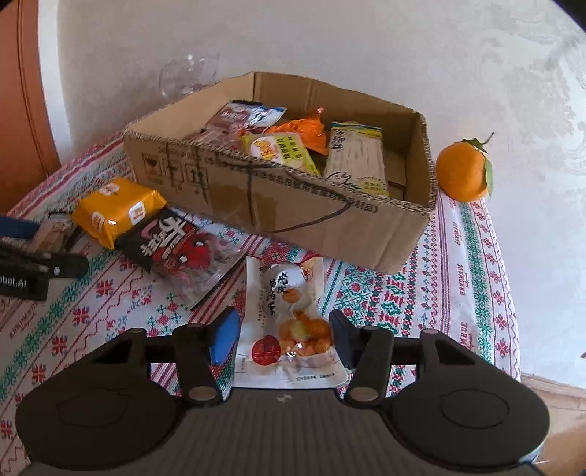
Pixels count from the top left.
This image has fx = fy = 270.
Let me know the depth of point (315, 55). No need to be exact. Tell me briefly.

Depth: 33 cm.

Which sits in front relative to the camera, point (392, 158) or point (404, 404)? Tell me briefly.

Closer: point (404, 404)

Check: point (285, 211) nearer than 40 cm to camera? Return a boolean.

true

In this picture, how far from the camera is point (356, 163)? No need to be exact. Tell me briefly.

About 26 cm.

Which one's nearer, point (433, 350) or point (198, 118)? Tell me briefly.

Point (433, 350) is nearer.

